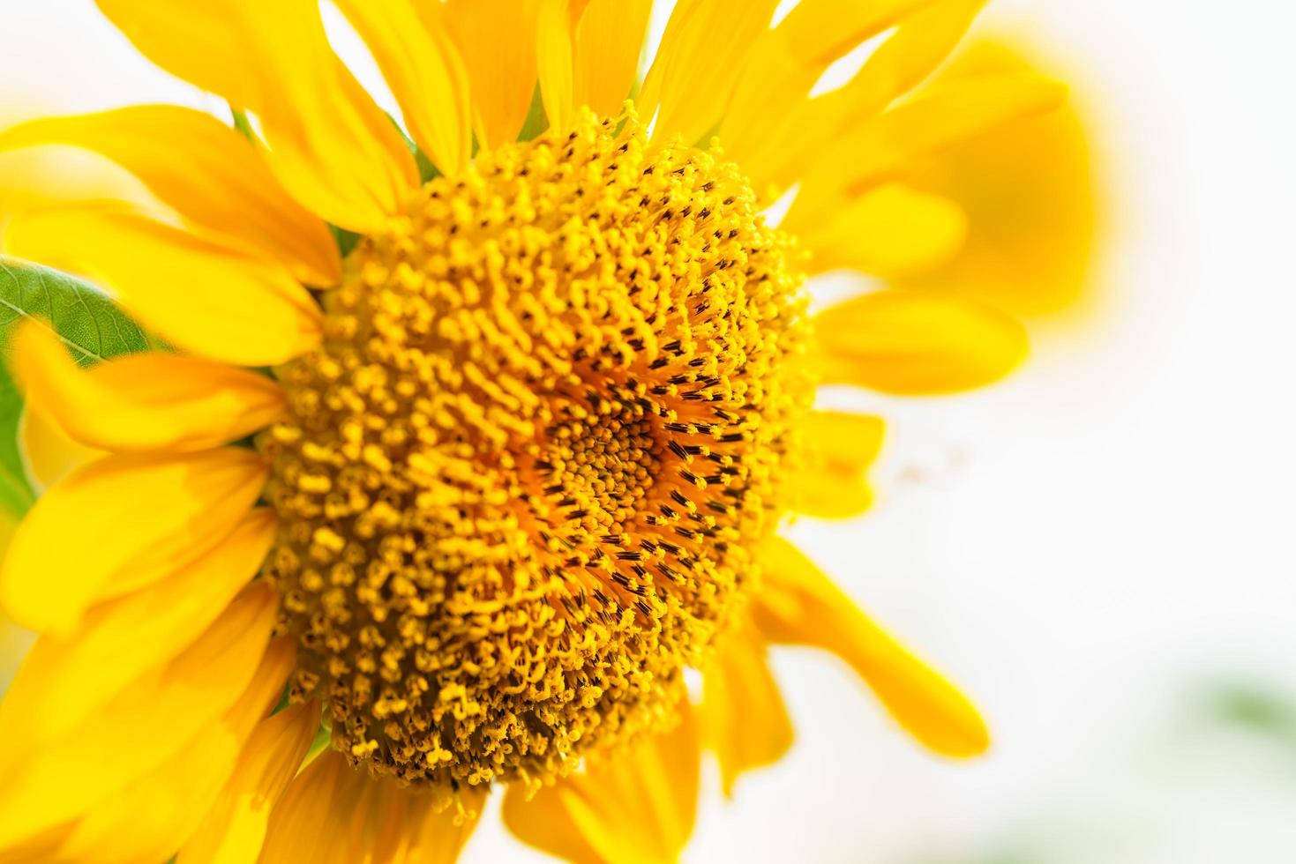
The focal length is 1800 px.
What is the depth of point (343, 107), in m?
0.248
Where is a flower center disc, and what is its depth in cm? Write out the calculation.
Location: (534, 455)
Endpoints: (394, 770), (669, 149)
Size in the image = sqrt((669 - 394)^2 + (770 - 149)^2) = 679 px
True size ≈ 9.7 cm
Distance = focal length * true size / size in the image = 1800 * 9.7 / 679 = 25.7 cm
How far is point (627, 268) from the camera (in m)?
0.259
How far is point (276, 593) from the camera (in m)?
0.257
